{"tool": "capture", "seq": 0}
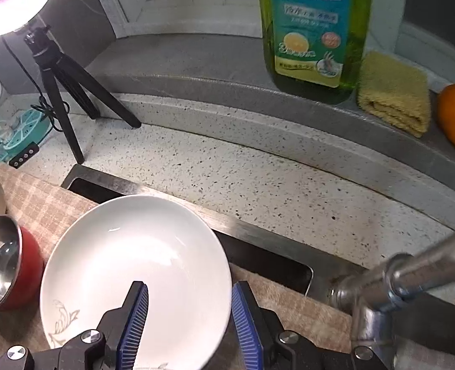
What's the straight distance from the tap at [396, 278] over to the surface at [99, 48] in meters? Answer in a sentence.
I get 0.488 m.
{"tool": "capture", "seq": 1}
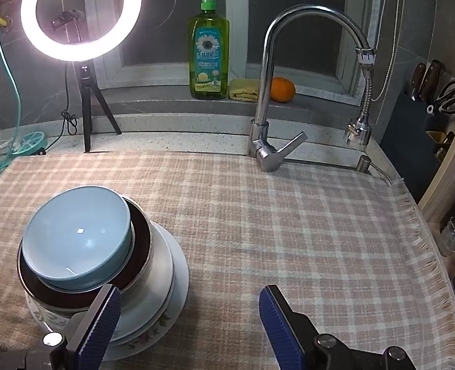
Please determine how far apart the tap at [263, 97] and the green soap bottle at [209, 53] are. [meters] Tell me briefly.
0.188 m or so.
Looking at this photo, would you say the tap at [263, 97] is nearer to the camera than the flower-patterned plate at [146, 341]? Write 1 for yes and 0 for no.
0
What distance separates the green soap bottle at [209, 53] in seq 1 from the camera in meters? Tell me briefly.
0.527 m from the camera.
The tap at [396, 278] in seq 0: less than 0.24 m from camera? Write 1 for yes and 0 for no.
1
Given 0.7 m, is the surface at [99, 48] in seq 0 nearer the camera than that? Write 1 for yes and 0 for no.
1
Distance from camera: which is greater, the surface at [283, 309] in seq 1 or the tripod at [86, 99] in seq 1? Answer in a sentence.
It's the tripod at [86, 99] in seq 1.
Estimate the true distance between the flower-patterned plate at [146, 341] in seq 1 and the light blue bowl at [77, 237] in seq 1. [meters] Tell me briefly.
Best guess: 0.127 m.
